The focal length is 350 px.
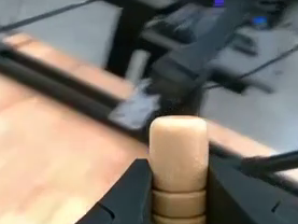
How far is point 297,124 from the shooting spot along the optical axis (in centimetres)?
304.1

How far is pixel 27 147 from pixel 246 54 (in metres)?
0.706

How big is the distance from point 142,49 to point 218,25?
1.150 ft

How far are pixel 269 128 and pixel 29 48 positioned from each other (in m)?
2.401

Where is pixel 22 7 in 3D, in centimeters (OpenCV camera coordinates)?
(-119.9, -99.0, 323.0)

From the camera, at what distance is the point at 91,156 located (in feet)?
1.713

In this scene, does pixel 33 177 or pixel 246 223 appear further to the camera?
pixel 33 177

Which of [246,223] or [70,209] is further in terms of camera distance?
[70,209]

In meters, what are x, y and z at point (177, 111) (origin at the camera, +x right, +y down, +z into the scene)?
(0.047, -0.001, 0.570)

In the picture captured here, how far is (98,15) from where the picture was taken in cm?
364.6

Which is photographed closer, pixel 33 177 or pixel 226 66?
pixel 33 177

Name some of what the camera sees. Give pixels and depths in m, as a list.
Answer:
- wooden handle (177,195): 0.096 m

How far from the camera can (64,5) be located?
3520 millimetres

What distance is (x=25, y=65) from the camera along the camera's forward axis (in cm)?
65.0

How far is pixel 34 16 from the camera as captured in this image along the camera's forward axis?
3.083 meters

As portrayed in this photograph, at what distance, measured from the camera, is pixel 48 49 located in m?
0.752

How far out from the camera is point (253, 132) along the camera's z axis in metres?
2.663

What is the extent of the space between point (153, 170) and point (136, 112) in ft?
1.707
